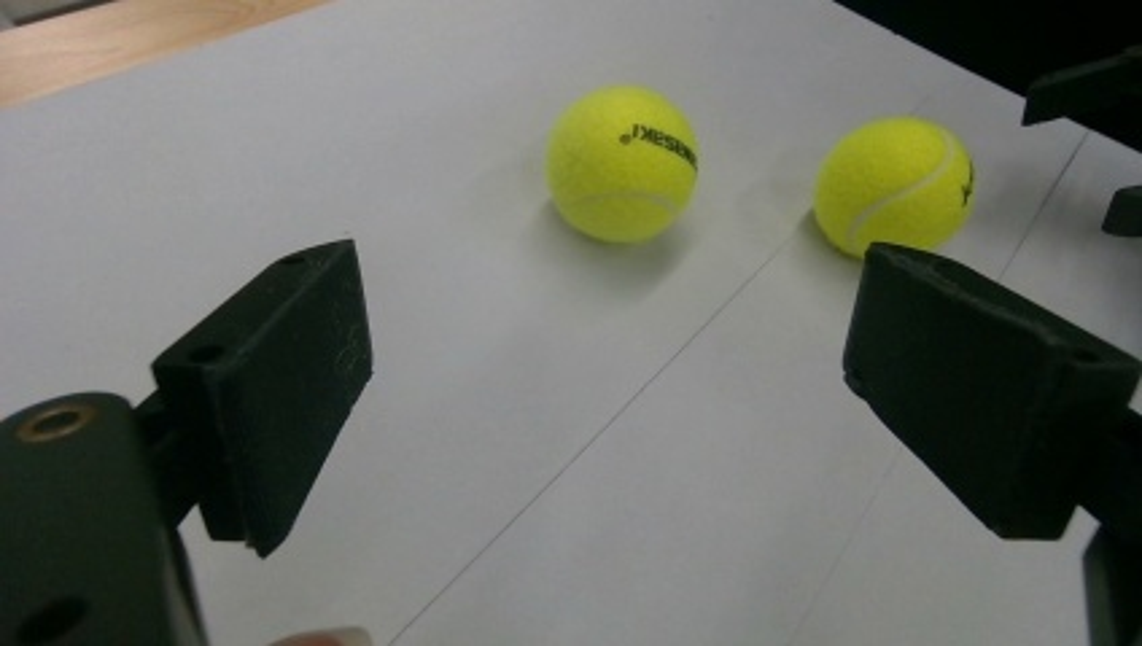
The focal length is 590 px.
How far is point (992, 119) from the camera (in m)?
0.390
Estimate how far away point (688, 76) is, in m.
0.364
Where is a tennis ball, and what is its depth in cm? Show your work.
Location: (620, 144)
Edges: (622, 87), (622, 240)
Size in pixels = 240 − 87 = 153 px
Physical size ≈ 6.2 cm
Distance = focal length × physical size ÷ size in pixels = 590 × 6.2 ÷ 153 = 23.9 cm
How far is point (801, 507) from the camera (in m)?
0.214
